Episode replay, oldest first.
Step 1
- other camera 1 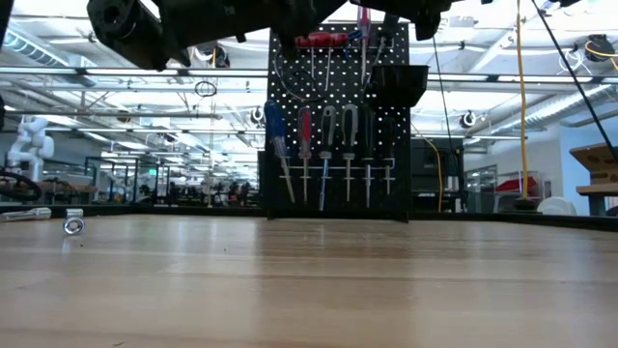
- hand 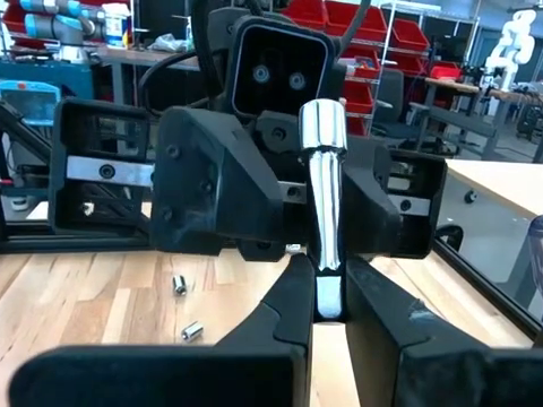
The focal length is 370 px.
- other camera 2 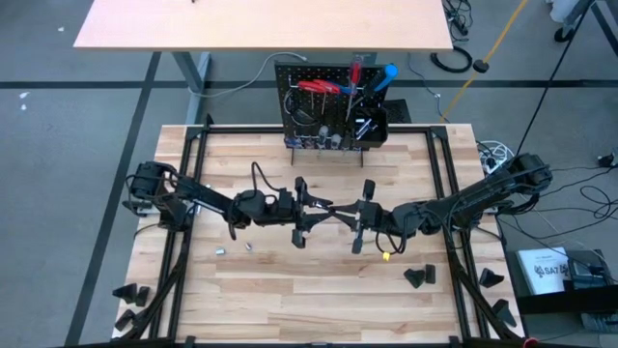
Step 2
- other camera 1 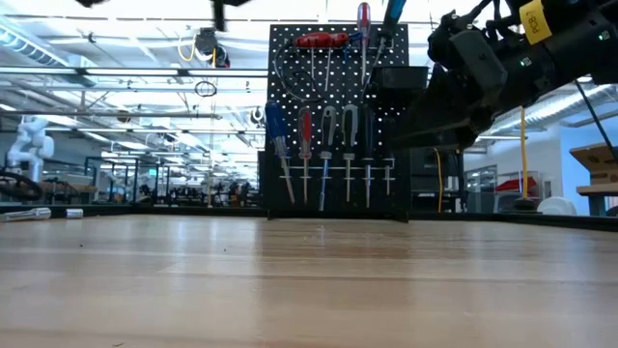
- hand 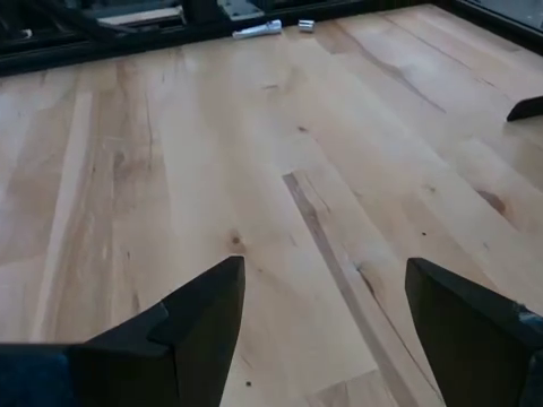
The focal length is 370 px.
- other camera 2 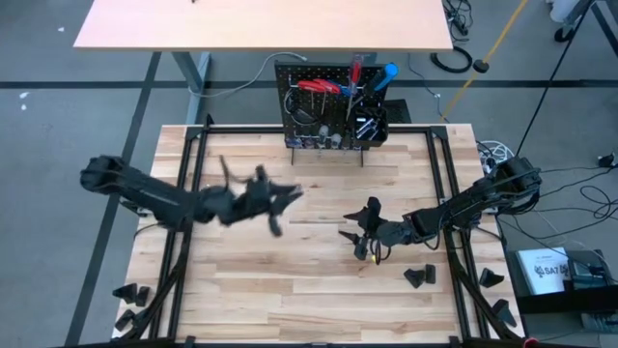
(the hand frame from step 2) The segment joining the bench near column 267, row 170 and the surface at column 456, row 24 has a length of 408 mm.
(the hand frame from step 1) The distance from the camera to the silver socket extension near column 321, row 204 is 105 mm.
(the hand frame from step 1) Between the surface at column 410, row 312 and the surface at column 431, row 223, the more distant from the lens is the surface at column 431, row 223.
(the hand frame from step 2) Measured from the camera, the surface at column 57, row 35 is 519 mm away.
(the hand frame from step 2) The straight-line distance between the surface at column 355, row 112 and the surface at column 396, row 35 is 214 mm.
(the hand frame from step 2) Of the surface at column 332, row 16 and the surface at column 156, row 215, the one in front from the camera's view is the surface at column 156, row 215.
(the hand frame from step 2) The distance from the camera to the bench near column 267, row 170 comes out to 306 mm.
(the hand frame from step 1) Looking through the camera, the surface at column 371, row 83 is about 3564 mm away.
